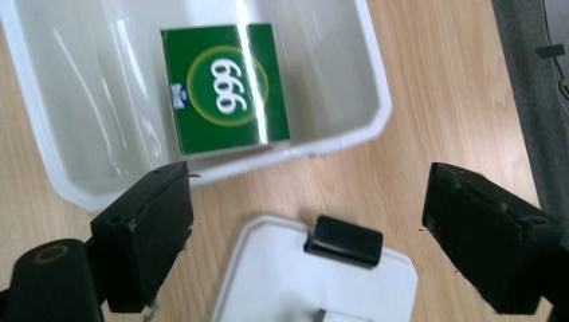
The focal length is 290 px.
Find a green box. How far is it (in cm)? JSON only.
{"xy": [224, 77], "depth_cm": 19.9}
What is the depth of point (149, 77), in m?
0.26
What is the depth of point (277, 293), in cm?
24.8
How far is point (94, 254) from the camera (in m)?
0.06
